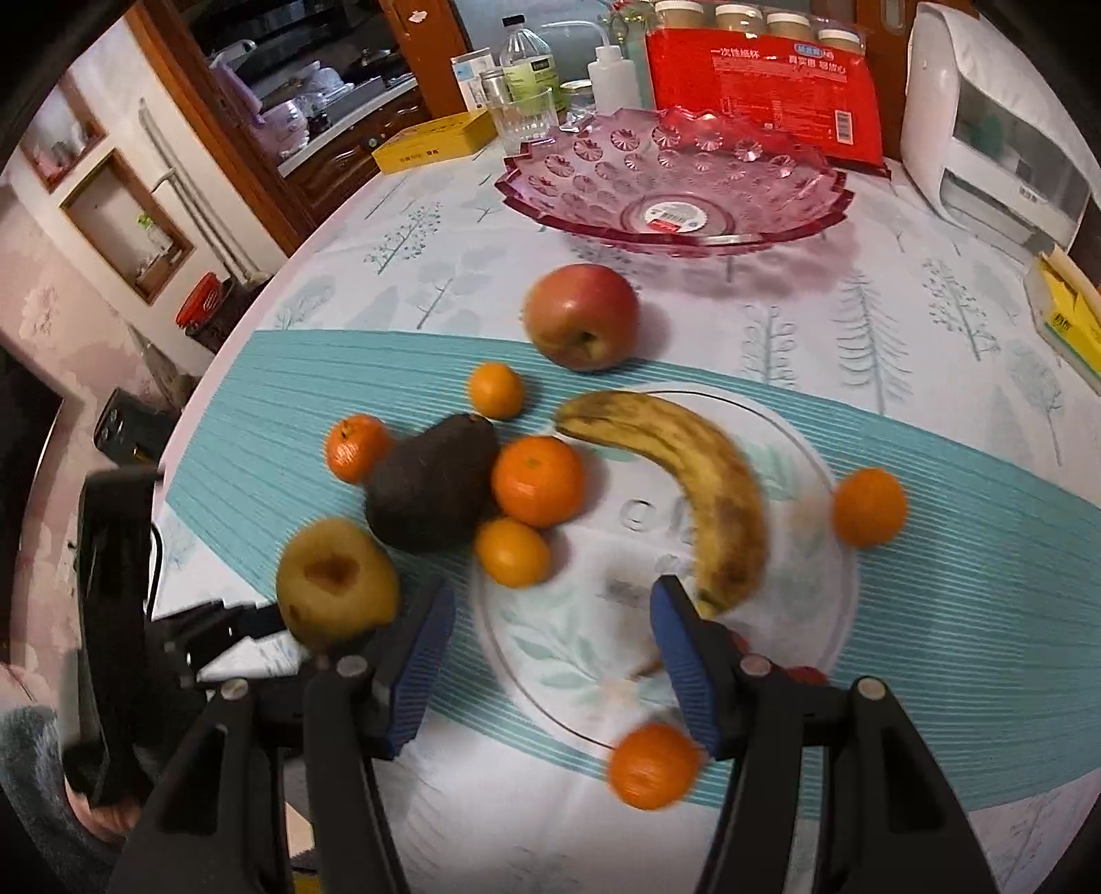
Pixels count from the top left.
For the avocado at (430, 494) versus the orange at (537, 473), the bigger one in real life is the avocado.
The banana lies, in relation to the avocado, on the right side of it in the image.
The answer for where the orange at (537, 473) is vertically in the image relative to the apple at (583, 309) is down.
